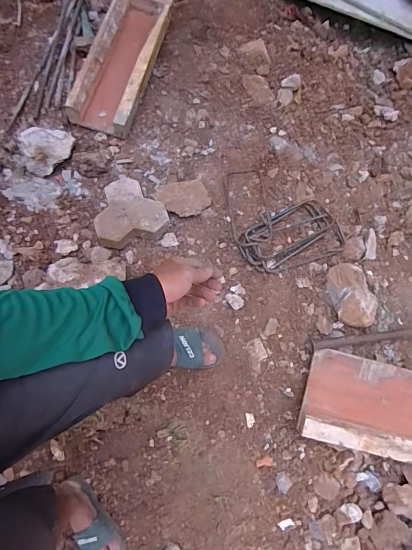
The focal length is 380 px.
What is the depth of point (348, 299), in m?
0.995
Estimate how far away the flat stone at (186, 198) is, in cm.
110.9
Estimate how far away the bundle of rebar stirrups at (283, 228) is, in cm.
107.9
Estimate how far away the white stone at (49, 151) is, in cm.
112.7
